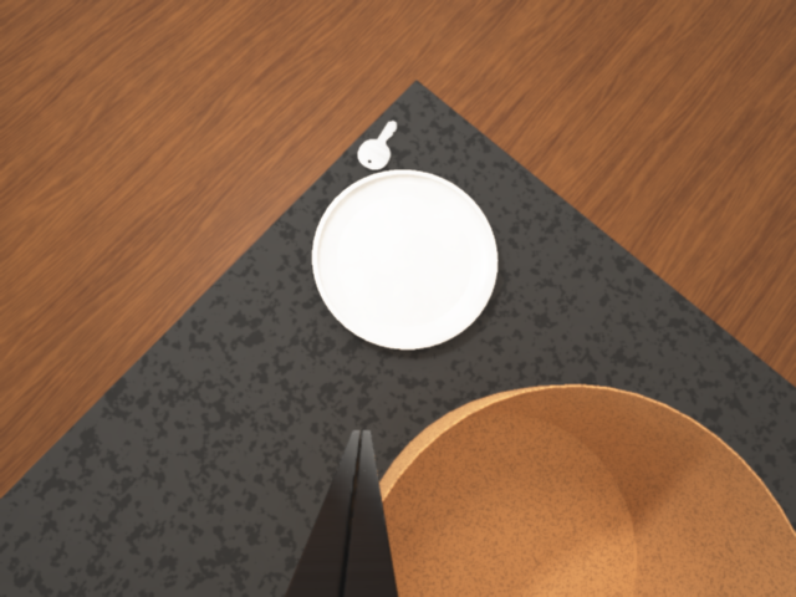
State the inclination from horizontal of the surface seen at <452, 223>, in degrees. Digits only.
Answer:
2
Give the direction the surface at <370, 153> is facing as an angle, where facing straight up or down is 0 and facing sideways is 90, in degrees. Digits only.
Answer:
1
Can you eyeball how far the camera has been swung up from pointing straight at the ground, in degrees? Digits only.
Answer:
12
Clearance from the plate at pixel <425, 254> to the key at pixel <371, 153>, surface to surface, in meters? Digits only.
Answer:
0.01
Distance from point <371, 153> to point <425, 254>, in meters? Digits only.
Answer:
0.10
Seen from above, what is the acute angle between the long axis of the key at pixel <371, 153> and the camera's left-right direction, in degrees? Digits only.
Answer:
61
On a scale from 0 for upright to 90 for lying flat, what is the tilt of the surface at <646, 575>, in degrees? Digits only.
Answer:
19
